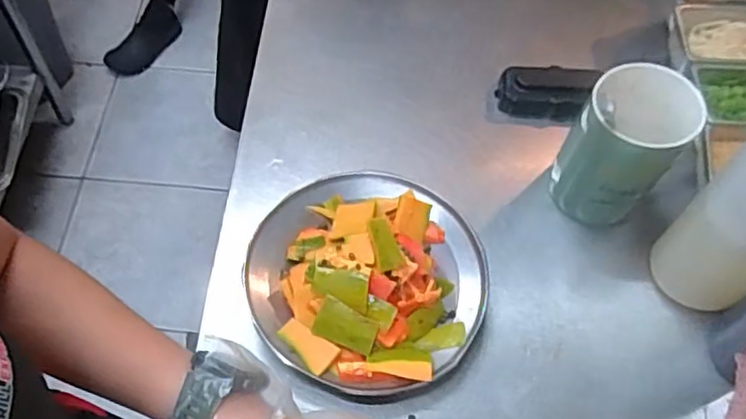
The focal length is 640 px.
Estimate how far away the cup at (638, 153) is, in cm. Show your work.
Edges: (678, 71), (560, 210)
Real span ~ 15.6 cm
Span in pixels = sqrt((678 - 560)**2 + (210 - 71)**2) = 182 px
Depth = focal length * real span / span in pixels = 640 * 15.6 / 182 = 54.9 cm
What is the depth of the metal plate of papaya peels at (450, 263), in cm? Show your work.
Edges: (242, 284), (488, 284)
Real span ~ 20.5 cm
Span in pixels = 488 - 242 = 246 px
Depth = focal length * real span / span in pixels = 640 * 20.5 / 246 = 53.3 cm
